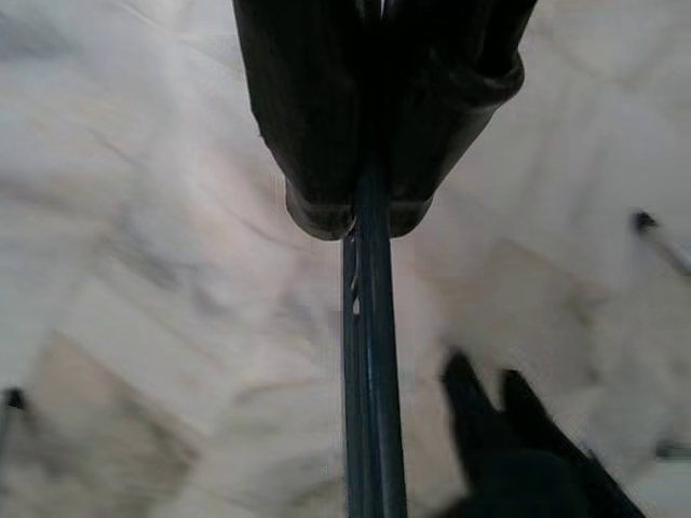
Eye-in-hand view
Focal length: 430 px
[request] Which is at a greater distance from the camera, pixel (230, 96) or pixel (427, 161)?
[a] pixel (230, 96) [b] pixel (427, 161)
[reply] [a]
[request] Camera distance of pixel (193, 303)?
[a] 44.4 cm [b] 68.7 cm [c] 28.7 cm
[reply] [b]
[request] Can you tell me which is farther away, pixel (610, 334) or pixel (417, 133)?
[a] pixel (610, 334) [b] pixel (417, 133)
[reply] [a]
[request] Depth estimate for pixel (230, 310), please.
[a] 42.1 cm [b] 69.1 cm [c] 113.4 cm
[reply] [b]
